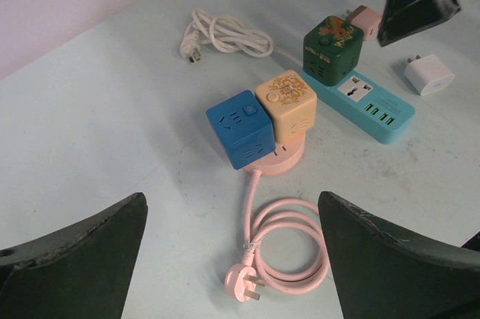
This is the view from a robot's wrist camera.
> For someone facing the lens head-on, which arm, right or left, would have to reach across their body to touch the teal power strip at pixel 365,103?
right
> Which side of centre would the dark green cube adapter at pixel 333,40 appear on in a copy of this photo wrongly mirrored left-to-right twice, right or left?
right
